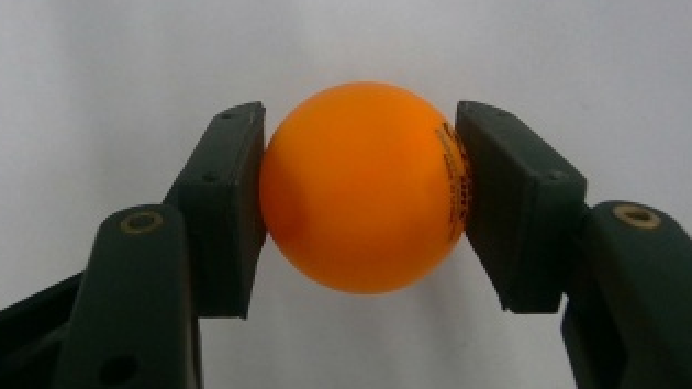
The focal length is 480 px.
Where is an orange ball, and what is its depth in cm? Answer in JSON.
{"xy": [363, 176], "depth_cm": 8.6}
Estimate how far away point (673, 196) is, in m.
0.13
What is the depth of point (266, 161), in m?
0.09
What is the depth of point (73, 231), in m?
0.14
